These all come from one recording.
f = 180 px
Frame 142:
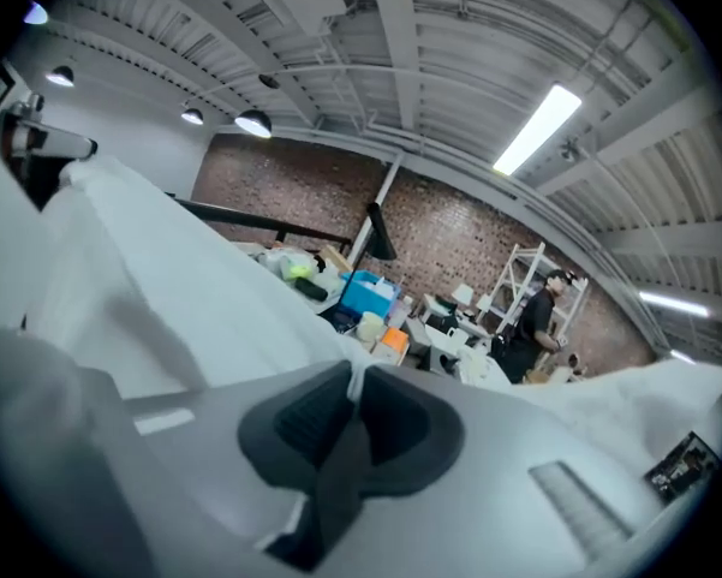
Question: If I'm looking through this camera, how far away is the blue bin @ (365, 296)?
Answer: 0.90 metres

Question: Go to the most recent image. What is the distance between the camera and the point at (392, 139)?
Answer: 2.01 metres

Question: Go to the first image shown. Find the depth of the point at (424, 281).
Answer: 2.58 metres

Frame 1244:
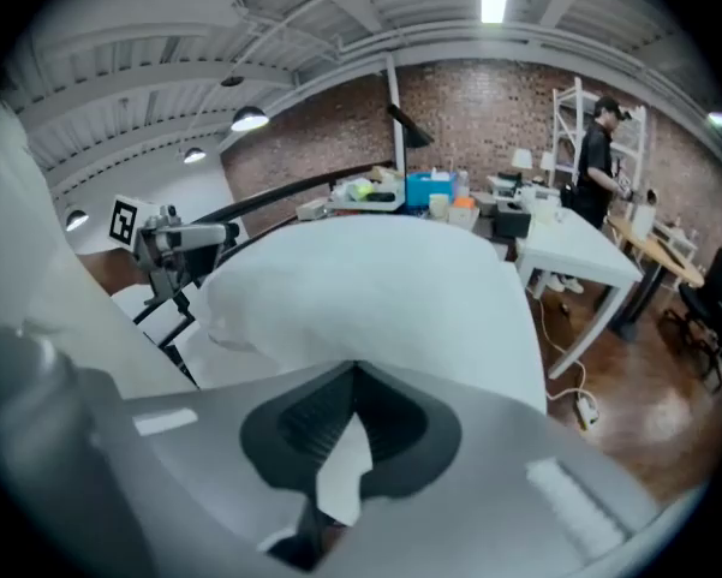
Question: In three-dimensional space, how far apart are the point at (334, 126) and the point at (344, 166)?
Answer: 0.72 metres

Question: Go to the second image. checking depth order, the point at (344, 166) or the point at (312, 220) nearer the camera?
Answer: the point at (312, 220)

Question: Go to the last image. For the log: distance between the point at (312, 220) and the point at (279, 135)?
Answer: 3.57 metres

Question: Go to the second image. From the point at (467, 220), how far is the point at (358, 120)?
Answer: 2.83 metres

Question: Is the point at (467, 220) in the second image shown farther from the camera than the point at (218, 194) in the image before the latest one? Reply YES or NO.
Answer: NO

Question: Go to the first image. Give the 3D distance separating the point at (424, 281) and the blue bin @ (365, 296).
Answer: 1.91 metres

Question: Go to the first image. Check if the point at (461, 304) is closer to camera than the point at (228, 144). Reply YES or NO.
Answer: YES

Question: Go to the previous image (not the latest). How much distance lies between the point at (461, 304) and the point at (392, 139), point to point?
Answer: 2.55 metres

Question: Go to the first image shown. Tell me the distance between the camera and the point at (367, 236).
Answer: 2.67 metres

